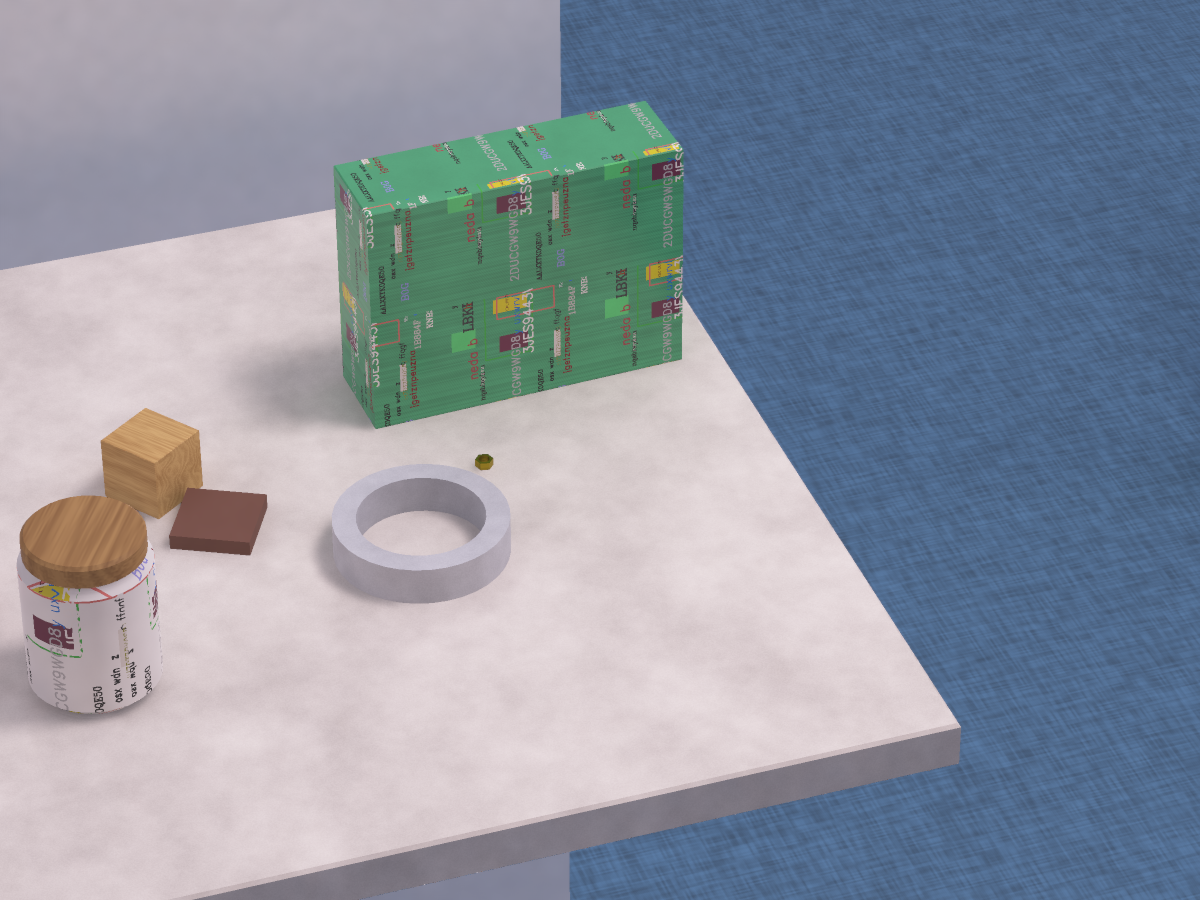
Which one is deeper in the image, the box at <510, 262> or the spot at pixel <686, 287>?
the spot at pixel <686, 287>
Figure out whether the spot at pixel <705, 312> or the block at <151, 462> is nearer the camera.
the block at <151, 462>
From the camera, how far is the jar at <89, 605>, in m?
2.34 metres
please estimate depth for the spot at pixel <188, 513>
Answer in m.
2.53 metres
Which is farther out, the spot at pixel <483, 558> or the spot at pixel <1141, 69>?
the spot at pixel <1141, 69>
Say the depth of the spot at pixel <92, 610>. Answer in m.
2.35 metres
What's the range from the camera to the spot at pixel <129, 742>, in m?
2.37 metres
